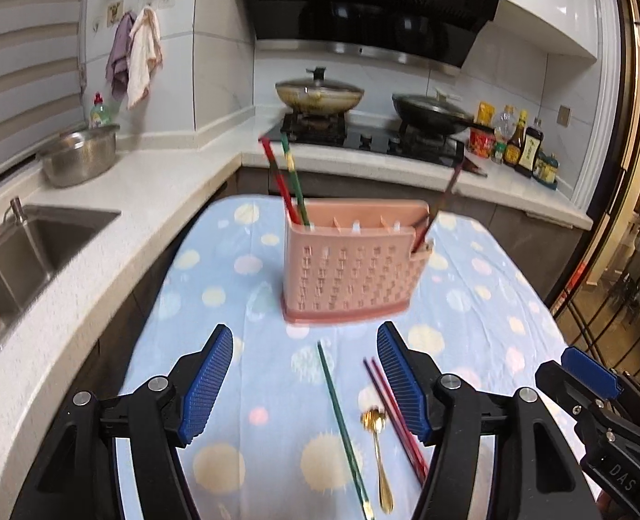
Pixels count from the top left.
The distance from the camera to the spot at [363, 396] comes out to two hundred ninety millimetres.
The distance from the camera to the spot at [377, 157] comes out to seven hundred eighty-two millimetres.
The distance from the camera to the spot at [356, 273] comes out to three hundred twenty-three millimetres.
The distance from the camera to the spot at [246, 152] comes out to seven hundred twenty-four millimetres.
